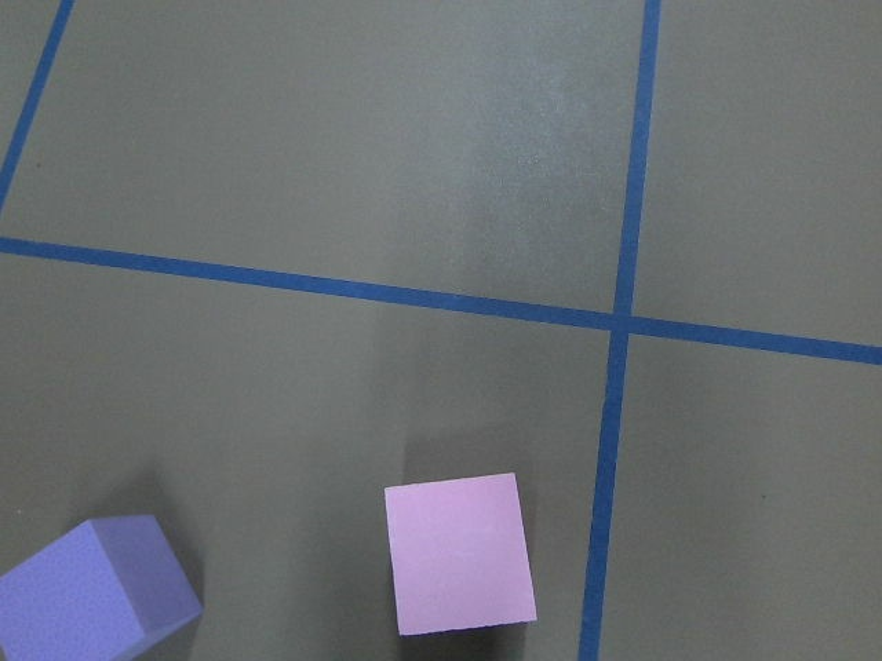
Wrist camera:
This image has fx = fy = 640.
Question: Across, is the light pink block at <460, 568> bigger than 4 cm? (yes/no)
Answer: Yes.

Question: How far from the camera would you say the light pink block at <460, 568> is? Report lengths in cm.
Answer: Roughly 27.0 cm.

